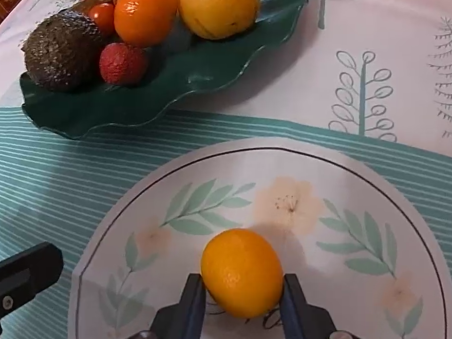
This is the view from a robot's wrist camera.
1. If a card slides sideways across the lens and the yellow fruit at <241, 273> is still visible after the avocado is hidden, which side did the card come from, left or right?
left
2. If a box is put right beside the small orange fruit at <144, 13> on its right-hand side in the picture, is it horizontally closer to the avocado than the small orange fruit at <144, 13> is?
no
3. Taking image rows numbered from the top, is the row of the avocado minus the row of the yellow fruit at <241, 273> negative or positive?
negative
4. Sliding the small orange fruit at <144, 13> straight sideways out of the frame, which way is the longer trip, left or right?
right
